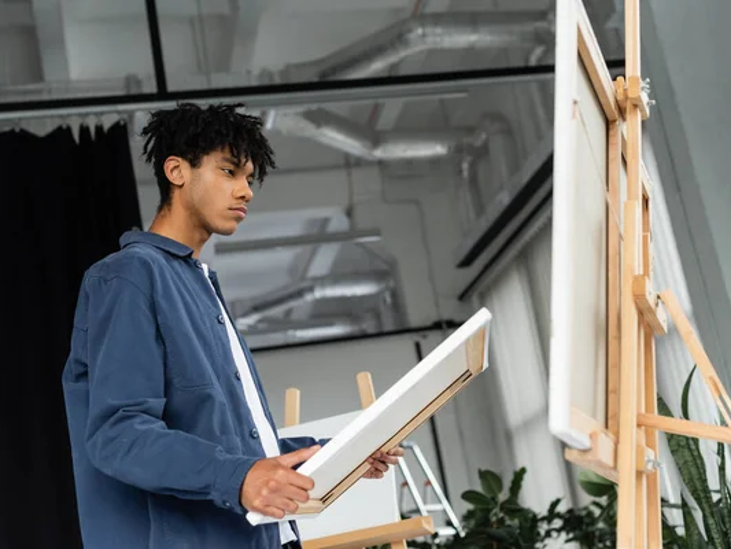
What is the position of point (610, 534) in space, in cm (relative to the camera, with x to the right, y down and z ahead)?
(100, 106, 470)

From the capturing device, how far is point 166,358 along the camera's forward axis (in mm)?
1401

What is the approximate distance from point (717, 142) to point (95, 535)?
3174 millimetres

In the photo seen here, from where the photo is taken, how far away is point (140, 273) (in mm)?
1417

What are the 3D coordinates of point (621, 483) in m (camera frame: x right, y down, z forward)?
(0.28, 0.23, 1.26)

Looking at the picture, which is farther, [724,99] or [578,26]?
[724,99]

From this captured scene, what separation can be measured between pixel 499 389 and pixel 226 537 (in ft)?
20.8

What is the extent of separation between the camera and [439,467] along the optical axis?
806 centimetres

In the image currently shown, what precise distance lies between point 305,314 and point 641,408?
21.0ft

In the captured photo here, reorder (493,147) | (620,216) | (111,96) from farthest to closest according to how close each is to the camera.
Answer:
(493,147)
(111,96)
(620,216)

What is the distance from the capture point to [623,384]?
134 centimetres

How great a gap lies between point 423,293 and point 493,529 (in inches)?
141

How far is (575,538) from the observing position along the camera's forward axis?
15.4 feet

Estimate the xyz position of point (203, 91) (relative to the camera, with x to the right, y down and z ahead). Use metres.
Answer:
(-0.55, -0.62, 3.88)

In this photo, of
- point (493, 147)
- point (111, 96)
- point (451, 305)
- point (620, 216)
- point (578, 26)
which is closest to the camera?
point (578, 26)

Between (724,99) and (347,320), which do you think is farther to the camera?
(347,320)

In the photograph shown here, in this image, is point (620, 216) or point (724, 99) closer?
point (620, 216)

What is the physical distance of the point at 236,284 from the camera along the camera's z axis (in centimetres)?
746

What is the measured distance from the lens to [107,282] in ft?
4.63

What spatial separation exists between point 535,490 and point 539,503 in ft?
0.29

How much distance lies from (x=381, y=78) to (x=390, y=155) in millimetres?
1866

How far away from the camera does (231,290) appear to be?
7498 millimetres

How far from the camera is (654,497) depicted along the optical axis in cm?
159
